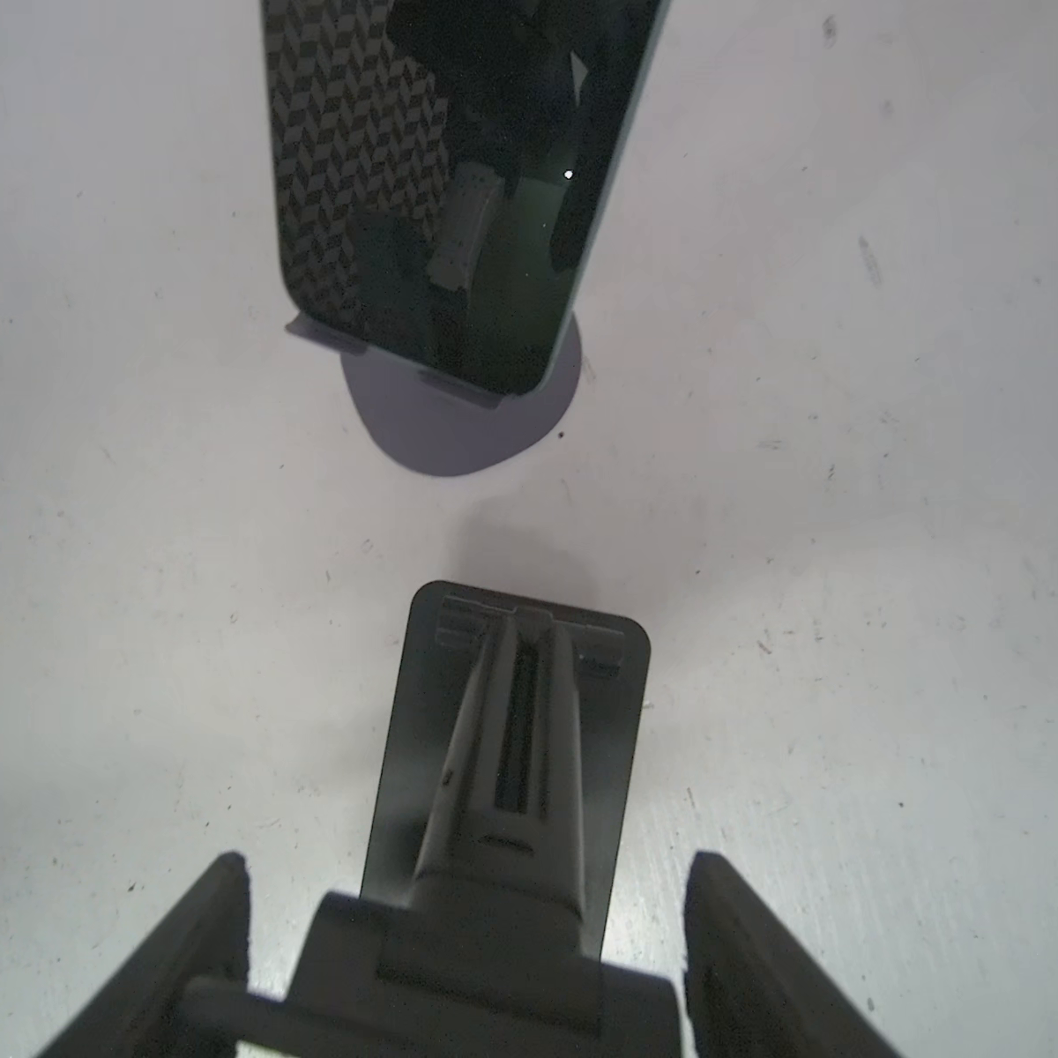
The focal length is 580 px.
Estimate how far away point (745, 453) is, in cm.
19.7
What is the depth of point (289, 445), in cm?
21.4
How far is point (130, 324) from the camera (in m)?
0.224
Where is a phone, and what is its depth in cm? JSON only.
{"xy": [448, 112], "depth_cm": 10.8}
